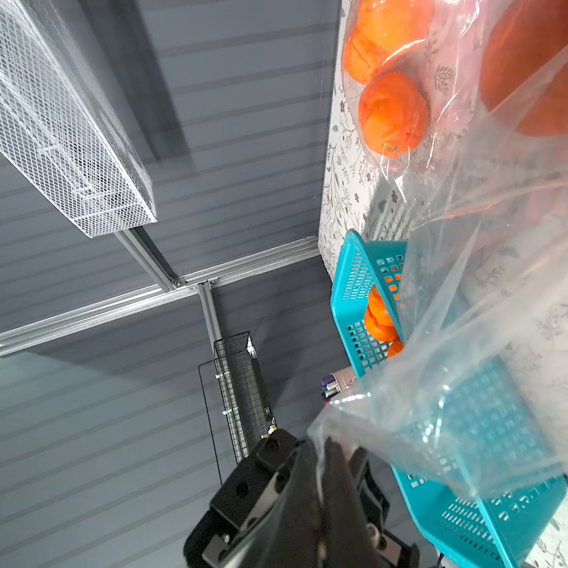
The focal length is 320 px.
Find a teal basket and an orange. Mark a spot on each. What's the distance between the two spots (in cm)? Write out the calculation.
Teal basket: at (457, 529), depth ≈ 39.4 cm
Orange: at (394, 117), depth ≈ 32.1 cm
Offset in the image plane ≈ 45.3 cm
Depth offset = 39.4 - 32.1 = 7.3 cm
Distance = √(offset in the image plane² + depth offset²) = √(45.3² + 7.3²) = 45.9 cm
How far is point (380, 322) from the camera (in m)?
0.488
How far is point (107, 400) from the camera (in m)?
0.810
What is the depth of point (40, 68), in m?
0.322
